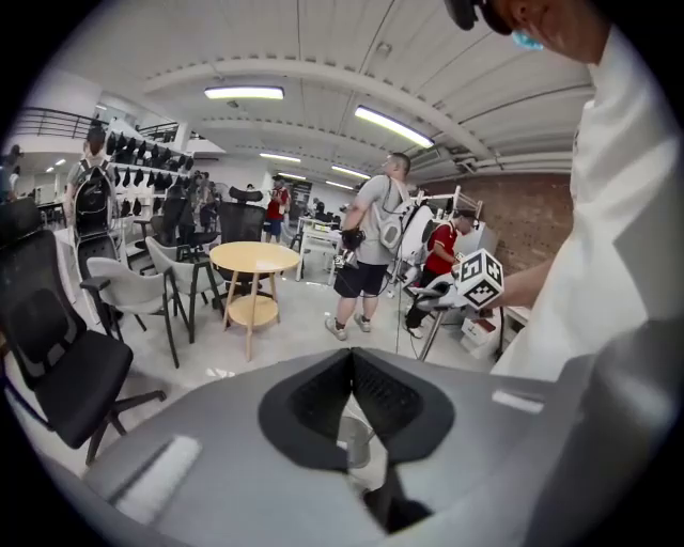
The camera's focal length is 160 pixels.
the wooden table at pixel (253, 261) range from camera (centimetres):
86
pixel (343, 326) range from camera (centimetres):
146
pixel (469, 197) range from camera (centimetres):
227
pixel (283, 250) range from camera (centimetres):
118
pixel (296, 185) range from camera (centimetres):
462
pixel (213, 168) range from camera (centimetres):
394
